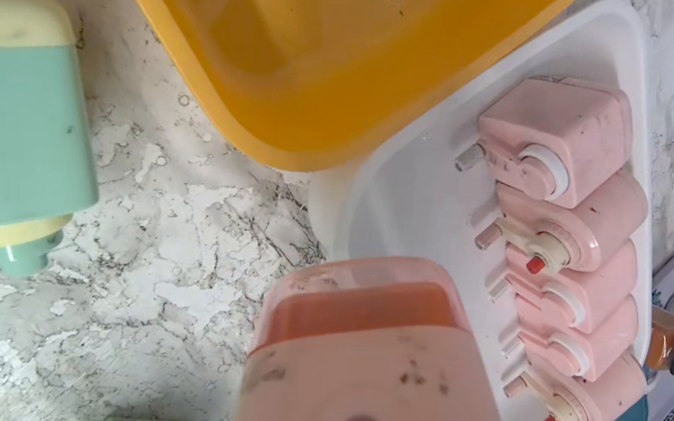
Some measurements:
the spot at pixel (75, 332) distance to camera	25.0 cm.
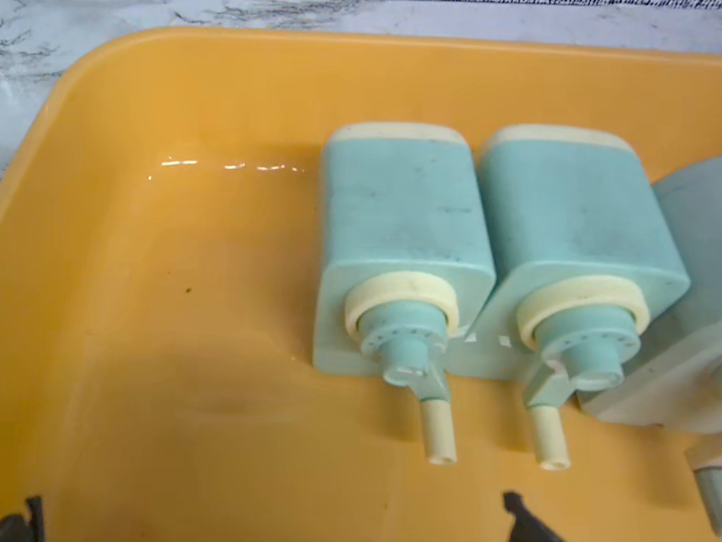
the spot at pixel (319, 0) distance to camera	38.3 cm.
